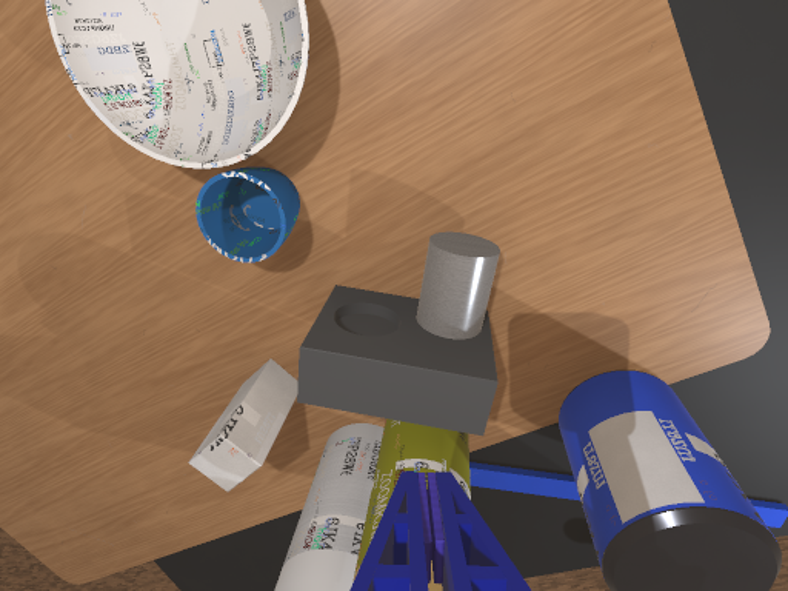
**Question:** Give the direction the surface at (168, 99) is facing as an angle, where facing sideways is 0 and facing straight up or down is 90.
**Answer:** 45°

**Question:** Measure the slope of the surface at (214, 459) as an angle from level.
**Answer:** 0°

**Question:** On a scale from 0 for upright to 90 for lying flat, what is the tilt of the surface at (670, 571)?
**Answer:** 90°

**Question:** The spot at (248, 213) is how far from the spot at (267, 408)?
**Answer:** 11.9 centimetres

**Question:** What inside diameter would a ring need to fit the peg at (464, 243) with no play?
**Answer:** 3.7 centimetres

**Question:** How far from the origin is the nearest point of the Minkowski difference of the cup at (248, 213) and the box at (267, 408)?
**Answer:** 8.6 centimetres

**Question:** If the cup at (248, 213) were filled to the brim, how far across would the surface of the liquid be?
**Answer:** 4.2 centimetres

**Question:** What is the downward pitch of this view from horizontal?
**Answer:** 64°

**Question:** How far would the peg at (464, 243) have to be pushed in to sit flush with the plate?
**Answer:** 4.7 centimetres

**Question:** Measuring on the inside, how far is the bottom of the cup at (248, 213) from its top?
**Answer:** 3.7 centimetres

